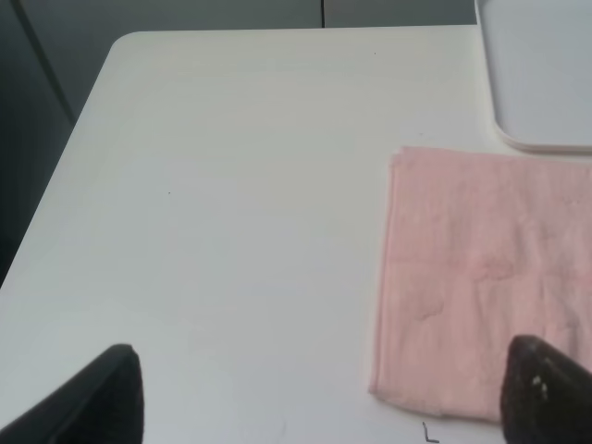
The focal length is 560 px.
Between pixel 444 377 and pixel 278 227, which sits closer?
pixel 444 377

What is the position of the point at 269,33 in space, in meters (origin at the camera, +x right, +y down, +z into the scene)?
(-0.030, -0.219, 0.667)

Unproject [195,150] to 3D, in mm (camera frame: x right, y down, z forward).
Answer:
(-97, -67, 546)

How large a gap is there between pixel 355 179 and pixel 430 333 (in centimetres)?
16.3

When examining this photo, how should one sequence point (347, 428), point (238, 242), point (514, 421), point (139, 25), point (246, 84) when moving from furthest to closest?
point (139, 25) > point (246, 84) > point (238, 242) > point (347, 428) > point (514, 421)

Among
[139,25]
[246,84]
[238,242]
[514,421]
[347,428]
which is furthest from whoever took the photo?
[139,25]

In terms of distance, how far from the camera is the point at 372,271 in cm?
44.4

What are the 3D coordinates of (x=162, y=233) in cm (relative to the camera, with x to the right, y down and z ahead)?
(-11.4, 1.2, 48.1)

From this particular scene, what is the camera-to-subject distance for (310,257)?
0.456 meters

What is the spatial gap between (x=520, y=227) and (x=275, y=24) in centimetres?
44.1

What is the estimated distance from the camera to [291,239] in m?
0.470

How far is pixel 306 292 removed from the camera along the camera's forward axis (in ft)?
1.429

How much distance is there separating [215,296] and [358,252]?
0.392 ft

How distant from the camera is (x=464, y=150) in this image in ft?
1.721

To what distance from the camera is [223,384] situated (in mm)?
392

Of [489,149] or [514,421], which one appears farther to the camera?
[489,149]

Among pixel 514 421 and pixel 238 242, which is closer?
pixel 514 421

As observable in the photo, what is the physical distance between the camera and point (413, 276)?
43.6cm

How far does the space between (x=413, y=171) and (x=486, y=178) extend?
62 millimetres

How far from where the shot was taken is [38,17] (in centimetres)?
73.9

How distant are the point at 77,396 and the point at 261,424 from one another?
0.306 meters

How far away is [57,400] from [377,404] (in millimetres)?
321

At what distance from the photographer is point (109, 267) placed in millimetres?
461
